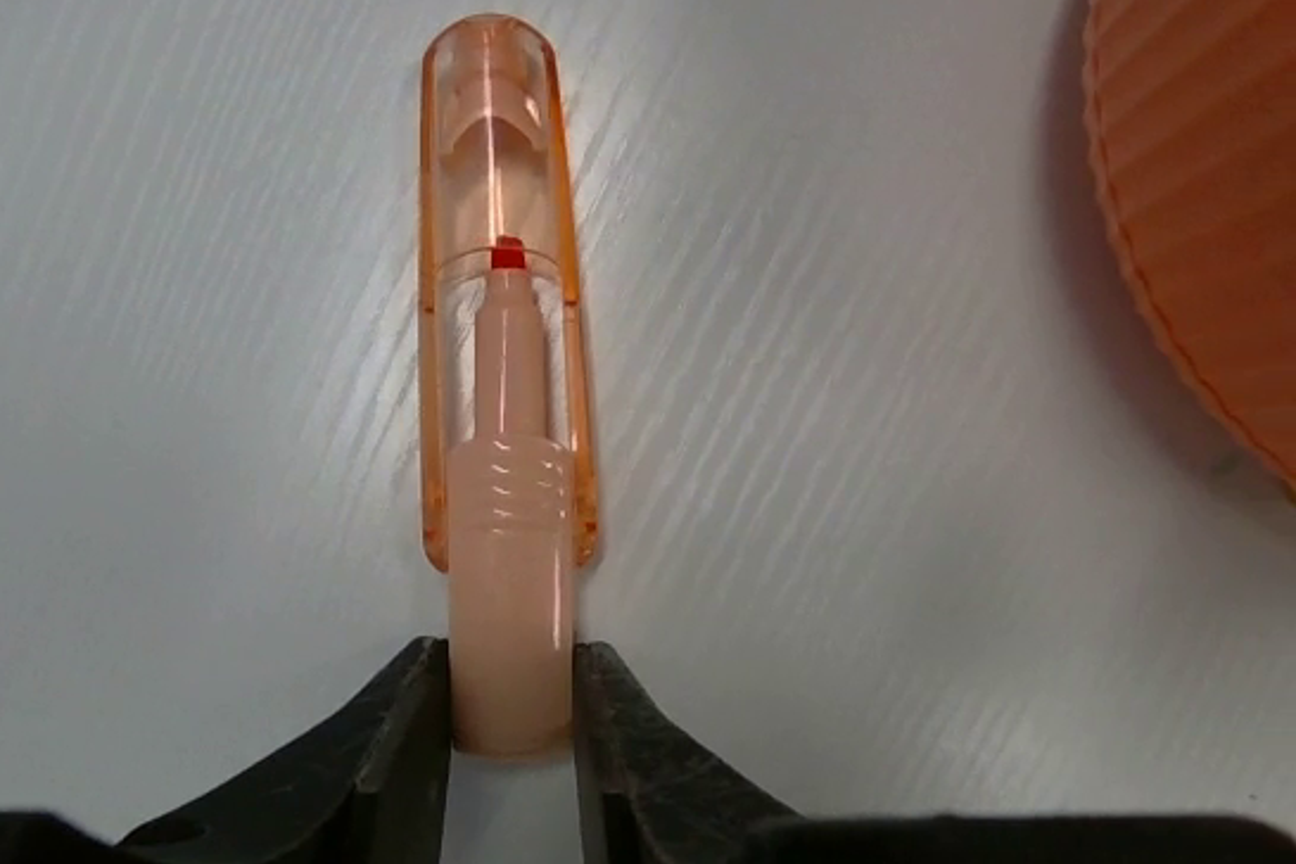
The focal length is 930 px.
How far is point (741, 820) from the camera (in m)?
0.077
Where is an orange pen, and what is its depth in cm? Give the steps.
Location: (506, 485)
Edge pixels: (421, 388), (587, 383)
Size in the image = √((587 - 421)² + (388 - 383)²) = 166 px
Actual size ≈ 2.4 cm
Depth = focal length × actual size / size in the image = 930 × 2.4 / 166 = 13.4 cm
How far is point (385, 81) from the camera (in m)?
0.137
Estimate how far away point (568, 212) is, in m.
0.135
